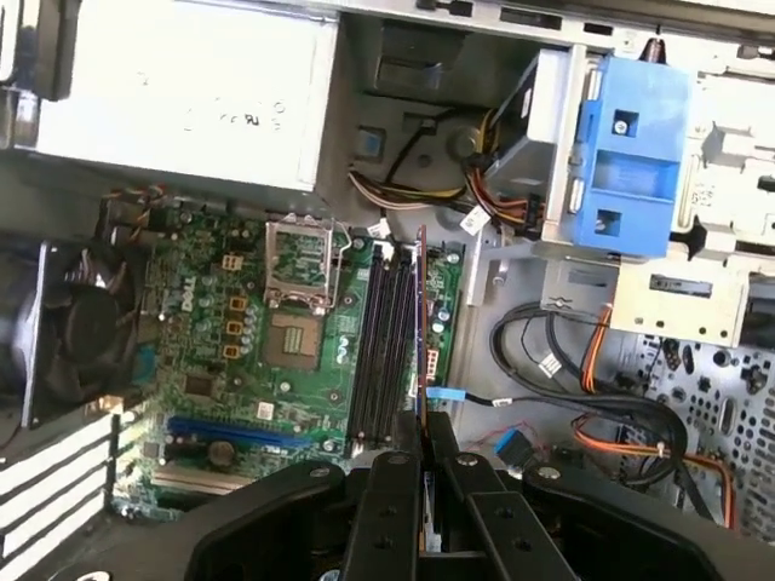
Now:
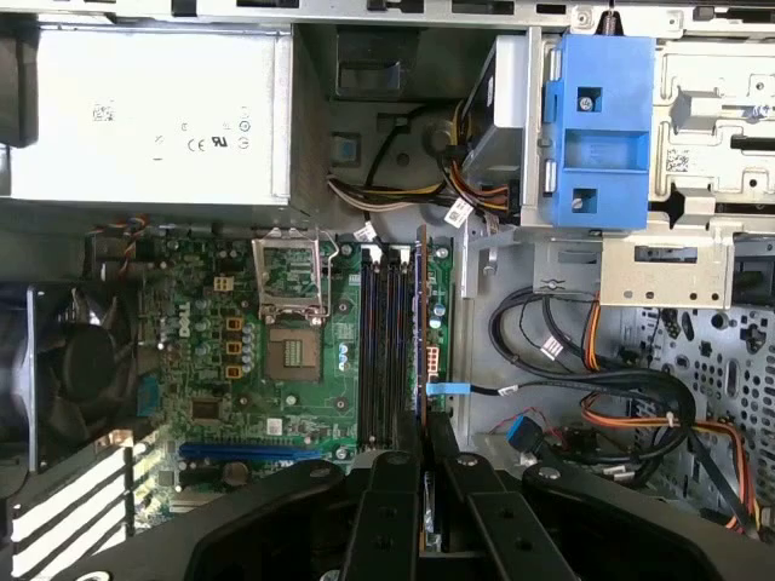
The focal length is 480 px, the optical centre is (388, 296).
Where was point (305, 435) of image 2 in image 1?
[295, 423]
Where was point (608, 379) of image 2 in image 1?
[602, 403]
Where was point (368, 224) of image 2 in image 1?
[383, 221]
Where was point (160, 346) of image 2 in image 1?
[161, 317]
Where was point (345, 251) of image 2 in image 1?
[357, 244]
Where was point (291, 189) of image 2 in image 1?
[317, 176]
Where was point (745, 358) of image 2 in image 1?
[743, 398]
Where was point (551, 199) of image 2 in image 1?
[575, 217]
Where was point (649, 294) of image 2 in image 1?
[659, 323]
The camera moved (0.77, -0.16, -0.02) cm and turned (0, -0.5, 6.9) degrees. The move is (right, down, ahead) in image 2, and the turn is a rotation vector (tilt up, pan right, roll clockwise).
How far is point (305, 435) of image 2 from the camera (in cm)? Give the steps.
Match in image 1: (295, 423)
Lens distortion: small
With the camera's turn undone = (295, 423) rotated by (0, 0.5, -6.9) degrees = (315, 433)
Shift in x = 315 - 305 = 10 px
Pixels from centre = 315 - 388 = -73 px
Depth = (focal length * move right - pixels from centre * move ahead) / shift = (480 * 0.77 - (-73) * (-0.02)) / 10 = (369.6 - 1.46) / 10 = 368.14 / 10 = 36.8 cm
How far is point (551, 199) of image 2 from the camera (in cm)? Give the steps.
Match in image 1: (575, 217)
Lens distortion: small
With the camera's turn undone = (575, 217) rotated by (0, 0.5, -6.9) degrees = (569, 195)
Shift in x = 569 - 551 = 18 px
Pixels from centre = 569 - 388 = 181 px
Depth = (focal length * move right - pixels from centre * move ahead) / shift = (480 * 0.77 - 181 * (-0.02)) / 18 = (369.6 - (-3.62)) / 18 = 373.22 / 18 = 20.7 cm
